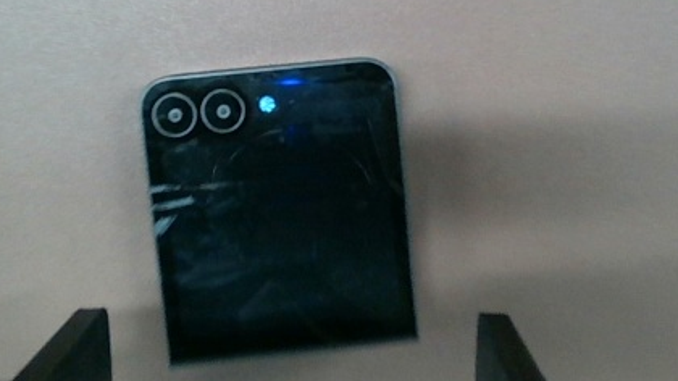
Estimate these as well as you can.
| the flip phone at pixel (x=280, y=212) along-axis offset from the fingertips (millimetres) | 23 |
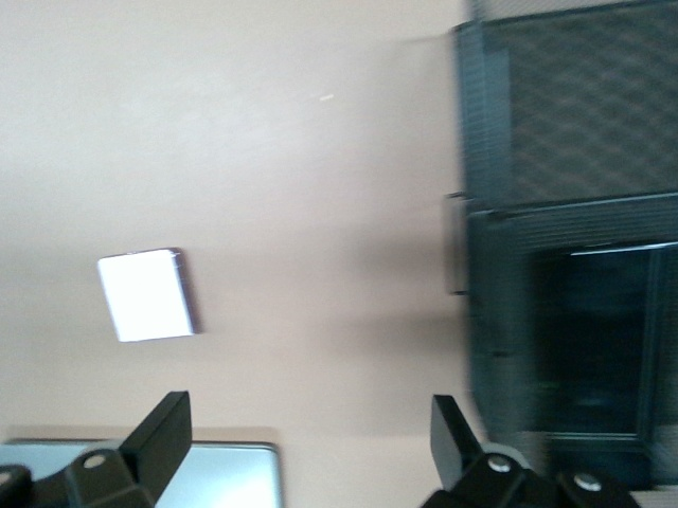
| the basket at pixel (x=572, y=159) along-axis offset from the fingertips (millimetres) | 191 |
